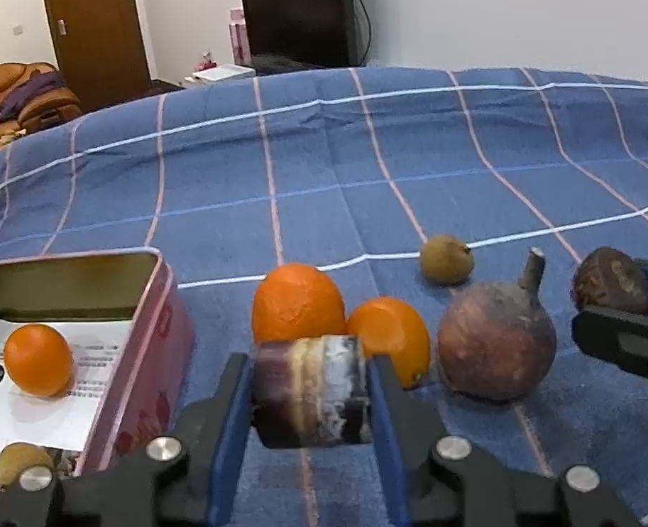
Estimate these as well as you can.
For this photo, is the spot at pixel [321, 6] or the spot at pixel [434, 345] closer to the camera?
The spot at pixel [434, 345].
Compute the depth of the spot at pixel [376, 525] in camera coordinates.
About 5 in.
I'm checking: the spot at pixel [255, 69] further than 51 in from the camera? Reply YES or NO.
YES.
whats closer to the camera the spot at pixel [3, 222] or the spot at pixel [303, 427]
The spot at pixel [303, 427].
How far does the camera sit from the spot at pixel [490, 34]?
About 44 in.
